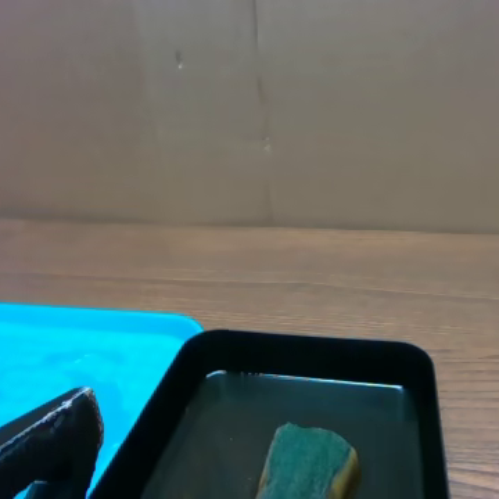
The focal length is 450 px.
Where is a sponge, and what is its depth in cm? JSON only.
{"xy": [312, 469], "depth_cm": 25.9}
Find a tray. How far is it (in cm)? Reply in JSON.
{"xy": [248, 381], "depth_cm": 36.3}
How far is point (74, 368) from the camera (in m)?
0.39
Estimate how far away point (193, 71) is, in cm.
57.3
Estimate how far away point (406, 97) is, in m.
0.55
